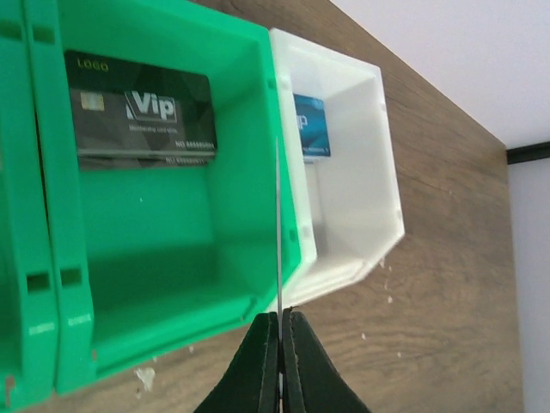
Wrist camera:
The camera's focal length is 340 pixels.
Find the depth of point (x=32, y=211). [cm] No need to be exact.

12

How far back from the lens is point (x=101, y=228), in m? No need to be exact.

0.20

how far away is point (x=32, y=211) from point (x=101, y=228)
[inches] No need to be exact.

3

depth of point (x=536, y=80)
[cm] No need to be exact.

51

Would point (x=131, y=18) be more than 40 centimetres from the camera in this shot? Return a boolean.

False

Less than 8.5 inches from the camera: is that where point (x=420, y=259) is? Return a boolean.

False

